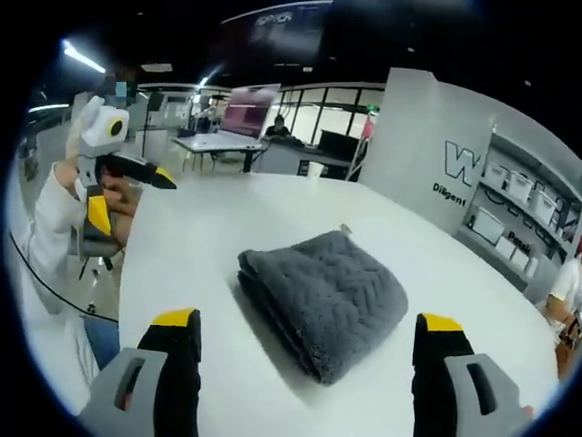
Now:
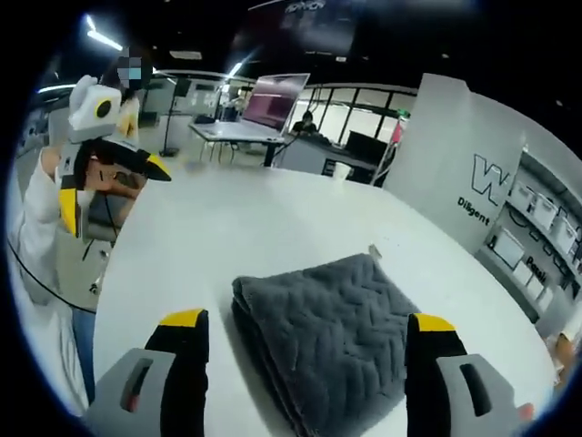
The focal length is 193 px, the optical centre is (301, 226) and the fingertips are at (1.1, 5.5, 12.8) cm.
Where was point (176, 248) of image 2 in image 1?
[183, 244]
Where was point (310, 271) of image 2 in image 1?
[296, 246]
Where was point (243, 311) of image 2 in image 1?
[249, 278]
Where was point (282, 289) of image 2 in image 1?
[277, 258]
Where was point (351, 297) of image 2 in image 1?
[328, 260]
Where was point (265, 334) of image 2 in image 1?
[269, 287]
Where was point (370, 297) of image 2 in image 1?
[345, 260]
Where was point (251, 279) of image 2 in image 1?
[253, 252]
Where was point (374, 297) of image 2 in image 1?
[347, 260]
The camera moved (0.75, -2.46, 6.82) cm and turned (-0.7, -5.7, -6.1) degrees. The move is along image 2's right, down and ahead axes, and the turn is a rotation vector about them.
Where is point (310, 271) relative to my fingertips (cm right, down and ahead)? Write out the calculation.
Match in image 1: (296, 246)
Lens distortion: small
Corrected for the turn = (296, 246) rotated by (0.7, 5.7, 6.1) degrees = (313, 244)
Shift in y = 244 − 271 = -27 px
Pixels from centre = 244 − 226 = 18 px
Depth = (focal length × move down − pixels from centre × move ahead) ÷ shift = (193 × (-2.46) − 18 × 6.82) ÷ (-27) = (-474.78 − 122.76) ÷ (-27) = -597.54 ÷ (-27) = 22.1 cm
Right of the camera ≈ 1.0 cm
Down from the camera ≈ 5.3 cm
From the fingertips = (right, down, depth) − fingertips = (1.0, 5.3, 22.1) − (1.1, 5.5, 12.8) = (-0.1, -0.2, 9.3) cm
Is that point where the fingertips would close? no
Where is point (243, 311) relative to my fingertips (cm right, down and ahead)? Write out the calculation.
Match in image 1: (249, 278)
Lens distortion: too large to triangulate
Estimated depth ≈ 17.5 cm
Right of the camera ≈ -5.9 cm
Down from the camera ≈ 8.6 cm
From the fingertips = (right, down, depth) − fingertips = (-5.9, 8.6, 17.5) − (1.1, 5.5, 12.8) = (-7.0, 3.1, 4.7) cm
Is that point where the fingertips would close? no
